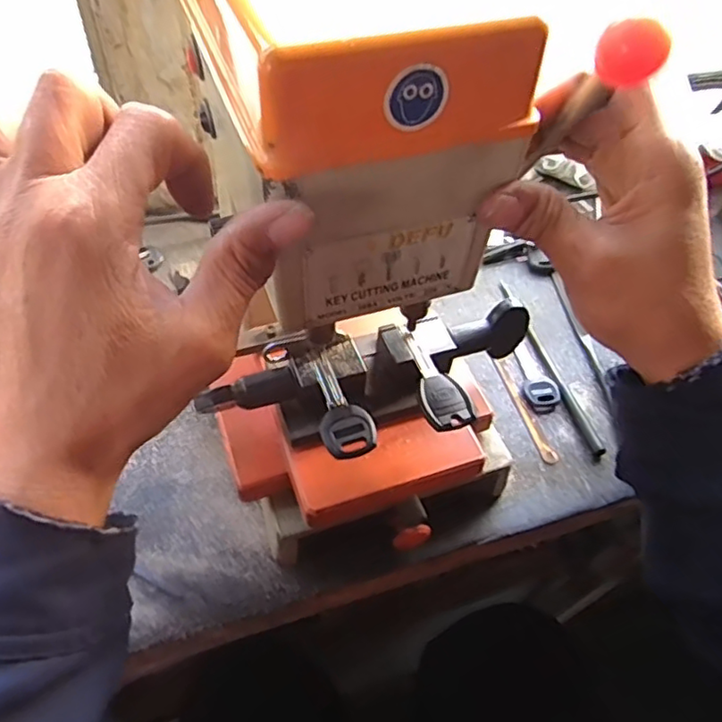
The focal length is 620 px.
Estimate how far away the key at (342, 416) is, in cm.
32.5
